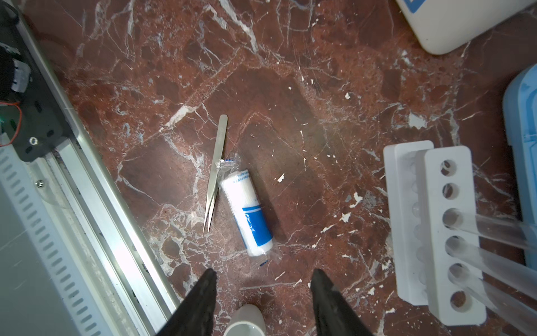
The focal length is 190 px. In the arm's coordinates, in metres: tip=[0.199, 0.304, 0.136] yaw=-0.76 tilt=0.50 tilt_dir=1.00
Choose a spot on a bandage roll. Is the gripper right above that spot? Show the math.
Bandage roll: pixel (249, 212)
Going straight down, the gripper lands at: (270, 218)
Gap right in the image ≈ -0.020 m
Gap up in the image ≈ 0.012 m
Image right, in the arm's axes = (cos(yaw), sin(yaw)) = (cos(-0.76), sin(-0.76)) = (0.725, -0.689)
Image up, in the arm's axes = (-sin(yaw), cos(yaw)) = (0.689, 0.725)
Move = gap right · image right + gap up · image up = -0.020 · (0.725, -0.689) + 0.012 · (0.689, 0.725) = (-0.006, 0.022) m
New position = tip + move = (0.199, 0.304) + (-0.006, 0.022) = (0.193, 0.326) m
Length of the move = √((-0.006)² + 0.022²) = 0.023 m
Lined up (within 0.02 m)? 0.023 ≥ 0.02, so no
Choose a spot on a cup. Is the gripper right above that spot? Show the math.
Cup: pixel (245, 320)
Going straight down, the gripper lands at: (270, 218)
Gap right in the image ≈ -0.024 m
Gap up in the image ≈ -0.089 m
Image right, in the arm's axes = (cos(yaw), sin(yaw)) = (cos(-0.76), sin(-0.76)) = (0.725, -0.689)
Image up, in the arm's axes = (-sin(yaw), cos(yaw)) = (0.689, 0.725)
Move = gap right · image right + gap up · image up = -0.024 · (0.725, -0.689) + (-0.089) · (0.689, 0.725) = (-0.079, -0.048) m
New position = tip + move = (0.199, 0.304) + (-0.079, -0.048) = (0.120, 0.256) m
Length of the move = √((-0.079)² + (-0.048)²) = 0.092 m
Lined up (within 0.02 m)? 0.092 ≥ 0.02, so no
